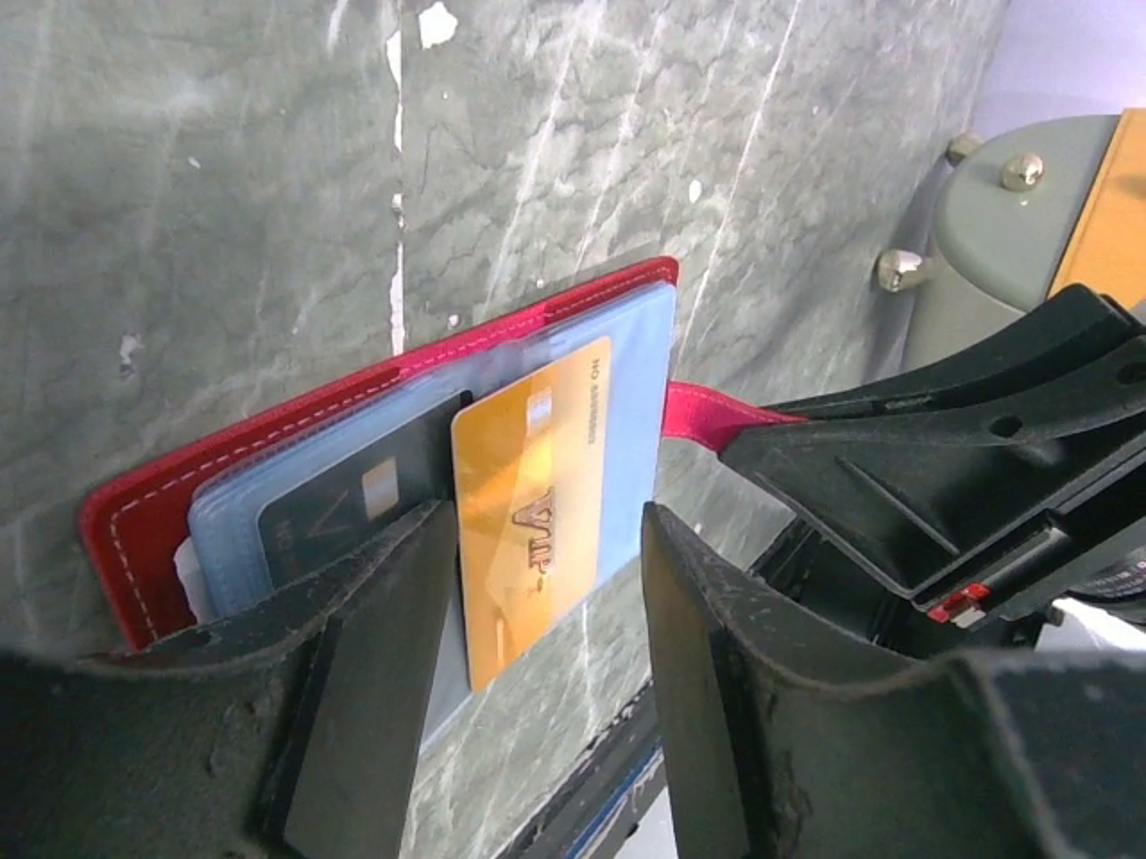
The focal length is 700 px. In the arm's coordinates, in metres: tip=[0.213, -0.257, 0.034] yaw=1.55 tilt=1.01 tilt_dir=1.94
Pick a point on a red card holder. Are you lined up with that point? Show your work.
Red card holder: pixel (133, 519)
Going straight down, the gripper lands at: (502, 490)
Error right in the image ~ -0.069 m
Error up in the image ~ 0.031 m (as if seen from straight overhead; perspective puts the point's pixel below the landing spot)
Image right, in the arm's axes = (cos(yaw), sin(yaw)) = (cos(1.55), sin(1.55)) = (0.021, 1.000)
Image up, in the arm's axes = (-sin(yaw), cos(yaw)) = (-1.000, 0.021)
Move = error right * image right + error up * image up = -0.069 * (0.021, 1.000) + 0.031 * (-1.000, 0.021) = (-0.032, -0.068) m
Goal = tip + move = (0.213, -0.257) + (-0.032, -0.068) = (0.181, -0.325) m
Length of the move = sqrt((-0.032)**2 + (-0.068)**2) = 0.075 m
Lined up (within 0.02 m)? 0.075 >= 0.02, so no
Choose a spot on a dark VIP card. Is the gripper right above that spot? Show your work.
Dark VIP card: pixel (316, 523)
Going straight down, the gripper lands at: (502, 490)
Error right in the image ~ -0.044 m
Error up in the image ~ 0.017 m (as if seen from straight overhead; perspective puts the point's pixel below the landing spot)
Image right, in the arm's axes = (cos(yaw), sin(yaw)) = (cos(1.55), sin(1.55)) = (0.021, 1.000)
Image up, in the arm's axes = (-sin(yaw), cos(yaw)) = (-1.000, 0.021)
Move = error right * image right + error up * image up = -0.044 * (0.021, 1.000) + 0.017 * (-1.000, 0.021) = (-0.018, -0.044) m
Goal = tip + move = (0.213, -0.257) + (-0.018, -0.044) = (0.195, -0.301) m
Length of the move = sqrt((-0.018)**2 + (-0.044)**2) = 0.048 m
Lined up (within 0.02 m)? 0.048 >= 0.02, so no
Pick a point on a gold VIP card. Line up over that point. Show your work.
Gold VIP card: pixel (527, 442)
Going straight down, the gripper lands at: (502, 490)
Error right in the image ~ 0.009 m
Error up in the image ~ 0.008 m
Image right, in the arm's axes = (cos(yaw), sin(yaw)) = (cos(1.55), sin(1.55)) = (0.021, 1.000)
Image up, in the arm's axes = (-sin(yaw), cos(yaw)) = (-1.000, 0.021)
Move = error right * image right + error up * image up = 0.009 * (0.021, 1.000) + 0.008 * (-1.000, 0.021) = (-0.008, 0.009) m
Goal = tip + move = (0.213, -0.257) + (-0.008, 0.009) = (0.205, -0.248) m
Length of the move = sqrt((-0.008)**2 + 0.009**2) = 0.012 m
Lined up before the move (within 0.02 m)? 0.012 < 0.02, so yes
